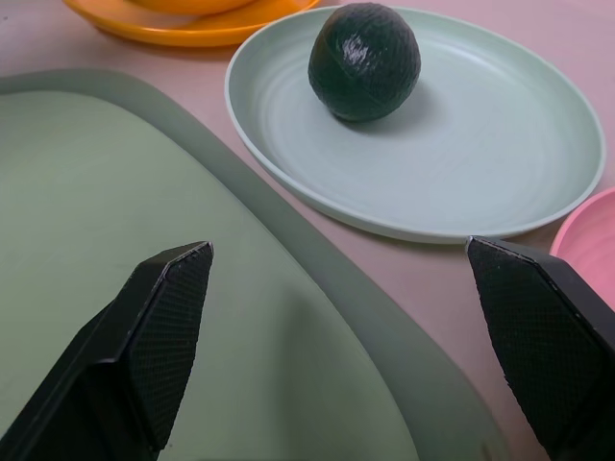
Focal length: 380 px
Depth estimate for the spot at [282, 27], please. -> The spot at [282, 27] sits about 0.228 metres away.
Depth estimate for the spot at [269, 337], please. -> The spot at [269, 337] sits about 0.135 metres away.
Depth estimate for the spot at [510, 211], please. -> The spot at [510, 211] sits about 0.173 metres away.
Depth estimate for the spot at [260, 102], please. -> The spot at [260, 102] sits about 0.209 metres away.
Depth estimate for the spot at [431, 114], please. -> The spot at [431, 114] sits about 0.219 metres away.
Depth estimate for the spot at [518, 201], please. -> The spot at [518, 201] sits about 0.178 metres away.
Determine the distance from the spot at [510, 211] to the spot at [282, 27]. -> Close to 0.166 metres.
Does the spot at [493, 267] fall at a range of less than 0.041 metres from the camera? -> nope
